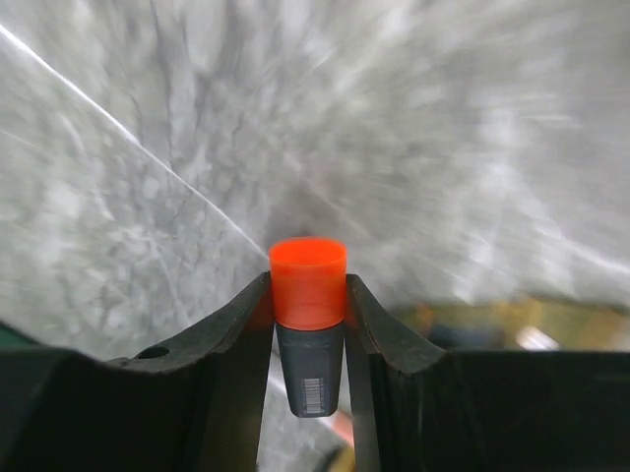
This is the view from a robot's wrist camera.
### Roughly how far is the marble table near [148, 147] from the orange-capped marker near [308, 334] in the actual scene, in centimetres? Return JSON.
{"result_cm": 9.4}

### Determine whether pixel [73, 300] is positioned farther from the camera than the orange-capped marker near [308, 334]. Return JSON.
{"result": true}

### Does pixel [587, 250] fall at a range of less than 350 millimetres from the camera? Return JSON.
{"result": true}

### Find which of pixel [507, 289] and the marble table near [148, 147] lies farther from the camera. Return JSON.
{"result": "pixel [507, 289]"}

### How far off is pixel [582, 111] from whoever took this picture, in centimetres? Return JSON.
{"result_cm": 13.9}

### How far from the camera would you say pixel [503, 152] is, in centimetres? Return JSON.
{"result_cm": 14.9}

